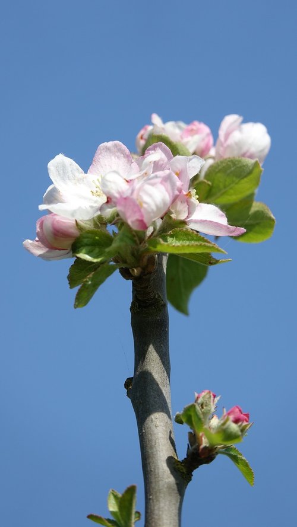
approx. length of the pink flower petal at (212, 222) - 2 centimetres
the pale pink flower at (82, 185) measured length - 4 centimetres
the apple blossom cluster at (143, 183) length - 11 centimetres
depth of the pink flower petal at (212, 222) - 38 centimetres
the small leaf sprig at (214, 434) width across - 3 centimetres
